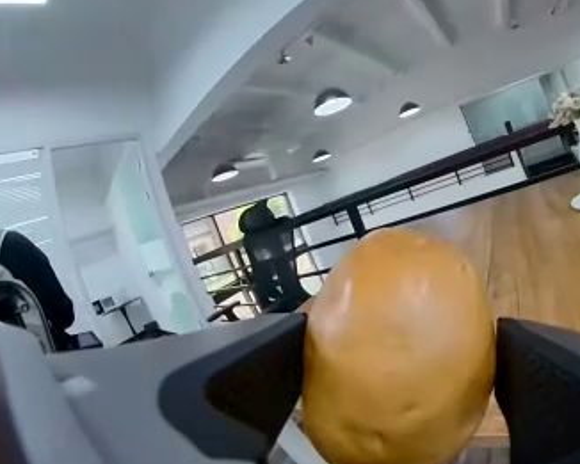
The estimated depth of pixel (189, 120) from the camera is 277.2cm.
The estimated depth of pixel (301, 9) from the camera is 153.5cm.
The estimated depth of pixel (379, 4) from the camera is 346.0cm.
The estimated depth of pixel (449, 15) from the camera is 367.2cm.
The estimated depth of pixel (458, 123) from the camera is 520.2cm.
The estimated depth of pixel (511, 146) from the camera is 89.6cm.
